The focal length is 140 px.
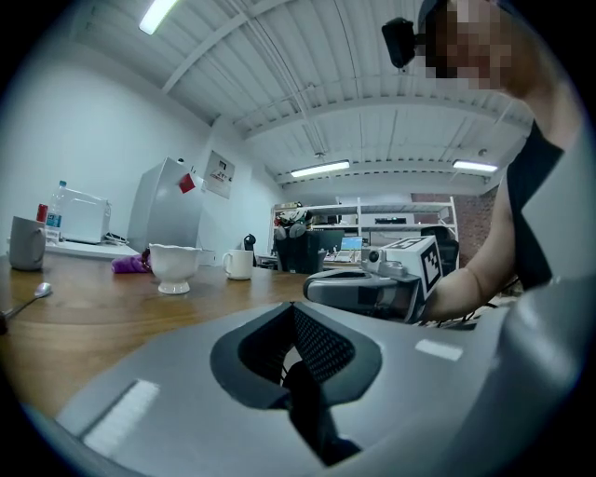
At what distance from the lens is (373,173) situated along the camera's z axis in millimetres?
3154

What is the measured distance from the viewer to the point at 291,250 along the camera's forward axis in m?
1.219

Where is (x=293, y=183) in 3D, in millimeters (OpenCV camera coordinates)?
(-119, -1503, 3906)

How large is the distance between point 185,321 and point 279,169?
3661 millimetres

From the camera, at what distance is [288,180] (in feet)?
11.719

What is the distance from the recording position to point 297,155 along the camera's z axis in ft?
9.187

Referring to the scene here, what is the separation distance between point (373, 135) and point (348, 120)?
0.616 metres

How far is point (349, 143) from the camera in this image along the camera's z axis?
2.397 m

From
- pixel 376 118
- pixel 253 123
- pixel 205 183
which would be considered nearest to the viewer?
pixel 205 183

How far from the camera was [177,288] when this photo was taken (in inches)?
8.10

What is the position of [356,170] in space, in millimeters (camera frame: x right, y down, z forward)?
(1362, -1552, 2987)

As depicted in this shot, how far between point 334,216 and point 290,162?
165.1 cm

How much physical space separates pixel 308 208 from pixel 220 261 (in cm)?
196.9

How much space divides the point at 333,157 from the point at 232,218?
2.478 metres

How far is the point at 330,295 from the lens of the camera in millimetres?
134

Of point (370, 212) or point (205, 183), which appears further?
point (370, 212)

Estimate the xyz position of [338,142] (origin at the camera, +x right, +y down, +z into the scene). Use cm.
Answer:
(78.3, -182.3, 237.7)

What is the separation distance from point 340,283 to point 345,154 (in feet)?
10.881

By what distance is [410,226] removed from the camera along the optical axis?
2660 millimetres

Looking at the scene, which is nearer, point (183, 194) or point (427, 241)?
point (427, 241)

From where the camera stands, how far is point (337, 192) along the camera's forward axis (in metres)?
3.427

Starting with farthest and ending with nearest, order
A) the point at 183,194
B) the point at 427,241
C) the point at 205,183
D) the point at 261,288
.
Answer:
the point at 205,183 > the point at 183,194 > the point at 261,288 > the point at 427,241

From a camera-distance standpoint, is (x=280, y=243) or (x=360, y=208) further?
(x=360, y=208)
